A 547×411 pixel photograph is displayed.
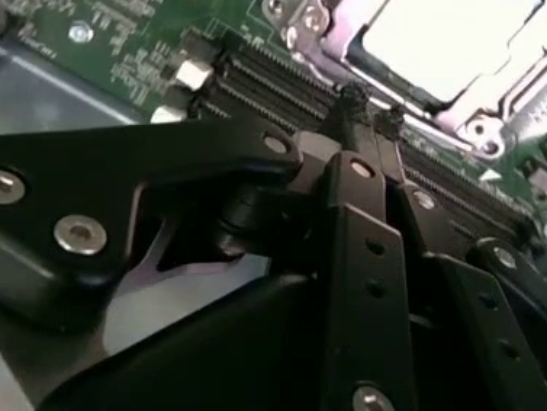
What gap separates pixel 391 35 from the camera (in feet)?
0.589

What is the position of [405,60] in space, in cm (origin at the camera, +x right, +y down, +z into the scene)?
(4.3, -4.7, 18.4)

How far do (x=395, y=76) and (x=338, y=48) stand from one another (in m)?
0.022

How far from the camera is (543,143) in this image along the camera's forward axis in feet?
0.669

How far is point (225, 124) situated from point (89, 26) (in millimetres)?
114

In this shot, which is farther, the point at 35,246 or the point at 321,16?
the point at 321,16

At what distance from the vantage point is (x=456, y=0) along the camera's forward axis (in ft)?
0.558

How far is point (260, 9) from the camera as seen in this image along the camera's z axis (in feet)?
0.618

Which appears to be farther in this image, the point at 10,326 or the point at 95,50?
the point at 95,50

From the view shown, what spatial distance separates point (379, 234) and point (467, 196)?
0.450ft

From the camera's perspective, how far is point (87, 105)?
0.208m

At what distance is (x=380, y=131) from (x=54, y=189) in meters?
0.090

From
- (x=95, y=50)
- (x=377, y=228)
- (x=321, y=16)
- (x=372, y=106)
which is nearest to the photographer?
(x=377, y=228)

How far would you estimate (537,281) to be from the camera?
0.114m

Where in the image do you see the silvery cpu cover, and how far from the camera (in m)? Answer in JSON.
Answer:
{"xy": [324, 9], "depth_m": 0.179}

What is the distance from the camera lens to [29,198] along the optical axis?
7.6cm

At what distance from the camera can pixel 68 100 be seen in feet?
0.671

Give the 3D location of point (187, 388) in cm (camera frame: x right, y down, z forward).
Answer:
(-0.9, 2.0, 6.6)
